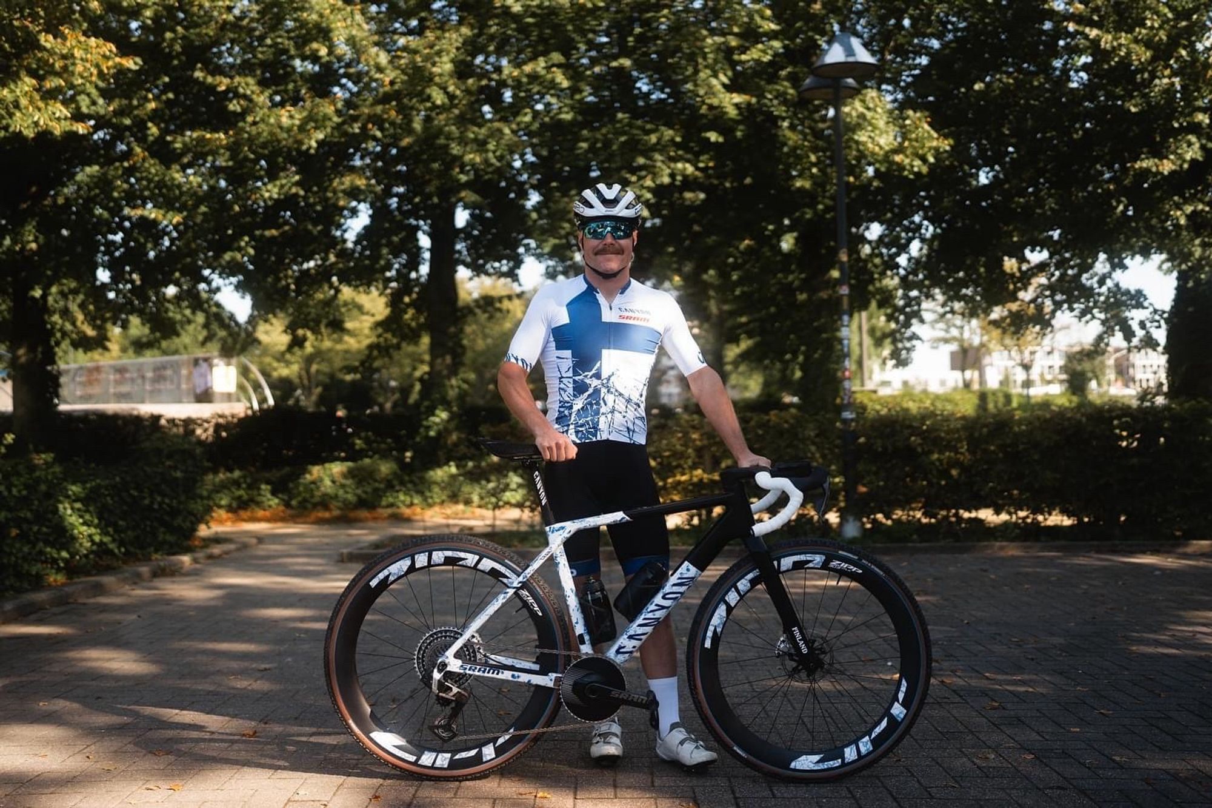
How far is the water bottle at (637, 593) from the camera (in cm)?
438.3
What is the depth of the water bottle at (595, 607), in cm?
441.8
